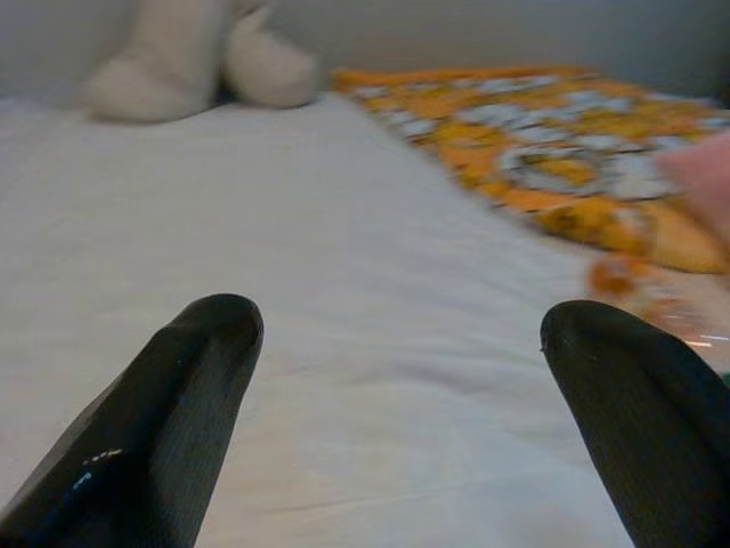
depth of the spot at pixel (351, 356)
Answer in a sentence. The range from the camera to the spot at pixel (351, 356) is 36.5 centimetres.
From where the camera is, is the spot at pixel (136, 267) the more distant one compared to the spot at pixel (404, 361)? Yes
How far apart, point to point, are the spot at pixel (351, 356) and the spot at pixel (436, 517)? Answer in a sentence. As the crow flies, the spot at pixel (351, 356) to the spot at pixel (436, 517) is 13.8 centimetres.
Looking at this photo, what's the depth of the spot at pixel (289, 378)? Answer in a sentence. The spot at pixel (289, 378) has a depth from the camera of 34.3 centimetres.
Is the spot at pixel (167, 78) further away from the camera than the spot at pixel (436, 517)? Yes
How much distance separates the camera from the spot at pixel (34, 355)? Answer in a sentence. The estimated depth of the spot at pixel (34, 355) from the camera is 35.9 centimetres.
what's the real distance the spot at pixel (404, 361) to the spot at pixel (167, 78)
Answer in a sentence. The Euclidean distance from the spot at pixel (404, 361) to the spot at pixel (167, 78) measures 80.7 centimetres.
